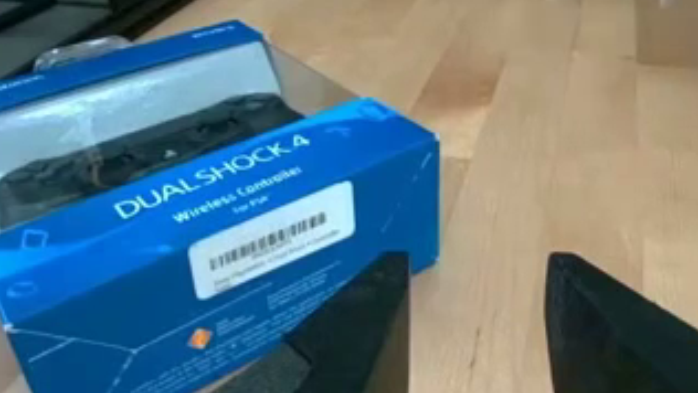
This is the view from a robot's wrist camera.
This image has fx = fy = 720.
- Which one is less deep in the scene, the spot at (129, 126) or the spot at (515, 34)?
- The spot at (129, 126).
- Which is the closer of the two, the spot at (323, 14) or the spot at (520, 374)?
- The spot at (520, 374).
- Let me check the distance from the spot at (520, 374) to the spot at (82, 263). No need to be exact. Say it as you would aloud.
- Six inches.
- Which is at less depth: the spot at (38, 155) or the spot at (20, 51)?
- The spot at (38, 155).
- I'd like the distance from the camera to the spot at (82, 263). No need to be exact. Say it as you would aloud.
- Nine inches.
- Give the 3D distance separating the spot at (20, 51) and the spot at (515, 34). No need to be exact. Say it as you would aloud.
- One hundred five inches.
